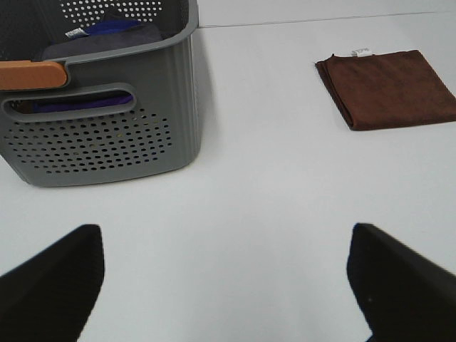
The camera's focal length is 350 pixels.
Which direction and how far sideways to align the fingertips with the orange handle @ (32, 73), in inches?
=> Something like 6.1 inches left.
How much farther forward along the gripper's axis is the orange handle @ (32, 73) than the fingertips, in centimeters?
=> 19.3 centimeters more.
